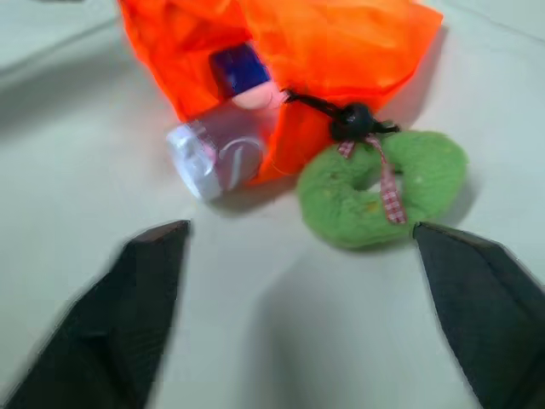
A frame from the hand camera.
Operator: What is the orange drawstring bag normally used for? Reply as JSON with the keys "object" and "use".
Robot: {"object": "orange drawstring bag", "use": "holding and carrying small items"}
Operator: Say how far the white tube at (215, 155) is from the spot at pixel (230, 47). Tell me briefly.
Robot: roughly 8.8 centimeters
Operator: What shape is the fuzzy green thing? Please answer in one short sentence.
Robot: It is a rounded ring with a hole in the middle, like a donut.
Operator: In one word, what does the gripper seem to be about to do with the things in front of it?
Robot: Grasping
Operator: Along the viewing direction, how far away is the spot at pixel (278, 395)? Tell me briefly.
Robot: 11.4 centimeters, roughly.
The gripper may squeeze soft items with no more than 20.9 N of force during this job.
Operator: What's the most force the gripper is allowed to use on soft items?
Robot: 20.9 N
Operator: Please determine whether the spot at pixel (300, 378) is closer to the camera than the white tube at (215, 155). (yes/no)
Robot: Yes.
